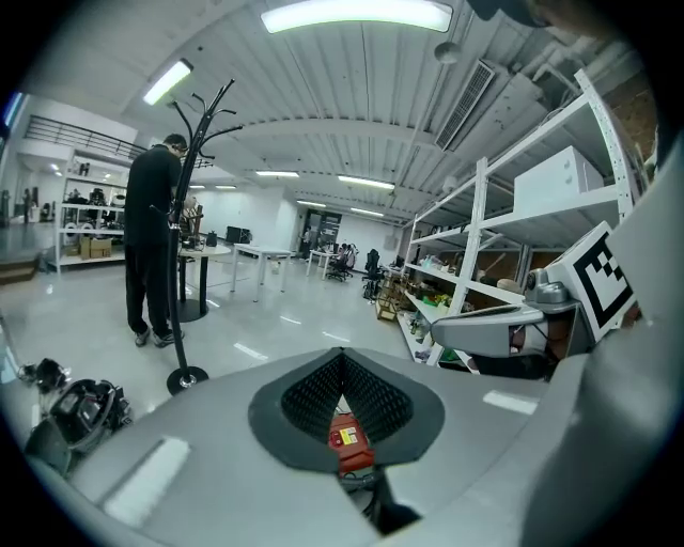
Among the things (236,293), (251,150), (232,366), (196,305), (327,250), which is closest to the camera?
(232,366)

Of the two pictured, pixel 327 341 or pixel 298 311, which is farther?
pixel 298 311

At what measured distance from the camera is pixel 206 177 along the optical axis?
4215 millimetres

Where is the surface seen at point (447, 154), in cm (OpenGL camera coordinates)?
(171.2, 189.3, -198.9)

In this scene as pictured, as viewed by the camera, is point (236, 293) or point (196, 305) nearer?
point (196, 305)

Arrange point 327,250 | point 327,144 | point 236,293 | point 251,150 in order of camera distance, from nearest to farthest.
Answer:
point 236,293
point 327,144
point 251,150
point 327,250

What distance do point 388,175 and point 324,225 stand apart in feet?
8.566

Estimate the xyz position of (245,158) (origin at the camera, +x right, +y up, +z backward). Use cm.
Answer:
(-248.2, 292.1, -331.1)

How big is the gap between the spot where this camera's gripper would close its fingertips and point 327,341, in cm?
175.8

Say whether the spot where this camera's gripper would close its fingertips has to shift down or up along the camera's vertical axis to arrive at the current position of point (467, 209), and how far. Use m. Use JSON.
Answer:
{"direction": "up", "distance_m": 0.816}

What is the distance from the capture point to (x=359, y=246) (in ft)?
17.358

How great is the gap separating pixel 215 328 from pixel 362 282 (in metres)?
4.828

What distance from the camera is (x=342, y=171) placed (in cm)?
363.8

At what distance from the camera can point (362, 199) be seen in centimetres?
504.7

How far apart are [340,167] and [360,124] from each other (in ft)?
5.620

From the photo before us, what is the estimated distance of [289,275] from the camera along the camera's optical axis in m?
4.265

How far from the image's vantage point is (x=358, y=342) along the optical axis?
181.5 centimetres

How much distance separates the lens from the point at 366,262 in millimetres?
5351

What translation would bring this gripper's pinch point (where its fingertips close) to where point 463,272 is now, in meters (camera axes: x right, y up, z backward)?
(0.887, 0.040, -0.910)

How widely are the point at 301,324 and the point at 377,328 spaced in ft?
3.644

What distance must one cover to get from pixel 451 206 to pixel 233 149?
14.833ft

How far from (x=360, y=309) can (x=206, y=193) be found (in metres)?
6.914

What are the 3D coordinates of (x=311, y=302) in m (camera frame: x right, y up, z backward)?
(-0.510, -0.546, -2.713)

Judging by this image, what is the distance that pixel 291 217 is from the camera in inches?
210.97

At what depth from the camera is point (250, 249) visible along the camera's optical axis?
2106 millimetres

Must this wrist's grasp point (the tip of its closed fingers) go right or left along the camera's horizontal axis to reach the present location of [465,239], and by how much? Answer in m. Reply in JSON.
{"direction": "right", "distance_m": 1.366}

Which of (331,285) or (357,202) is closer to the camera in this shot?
(331,285)
